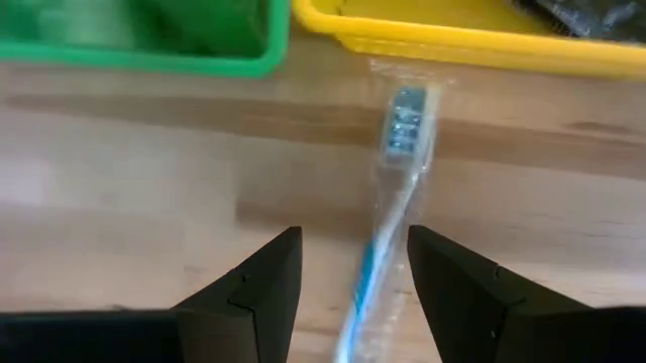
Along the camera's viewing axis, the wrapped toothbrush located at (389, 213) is 15.0 cm out.
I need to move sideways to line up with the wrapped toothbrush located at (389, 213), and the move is 1.7 cm to the right.
